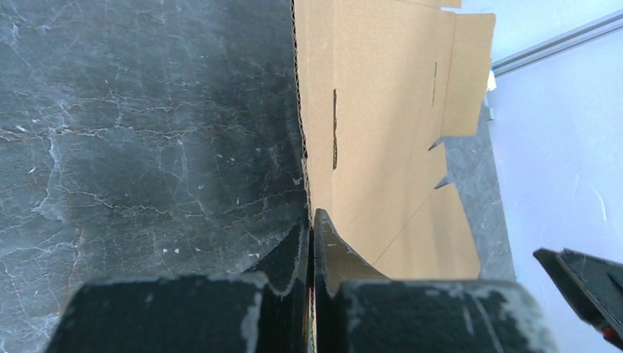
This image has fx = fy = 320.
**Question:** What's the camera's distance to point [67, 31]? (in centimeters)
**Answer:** Roughly 18.2 cm.

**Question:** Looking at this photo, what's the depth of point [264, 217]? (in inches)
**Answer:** 9.9 in or so.

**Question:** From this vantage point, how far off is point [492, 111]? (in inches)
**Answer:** Around 30.7 in.

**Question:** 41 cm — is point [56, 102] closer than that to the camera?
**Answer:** yes

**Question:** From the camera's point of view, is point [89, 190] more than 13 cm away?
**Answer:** yes

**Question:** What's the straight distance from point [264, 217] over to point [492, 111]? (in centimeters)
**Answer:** 73.6 cm or so.

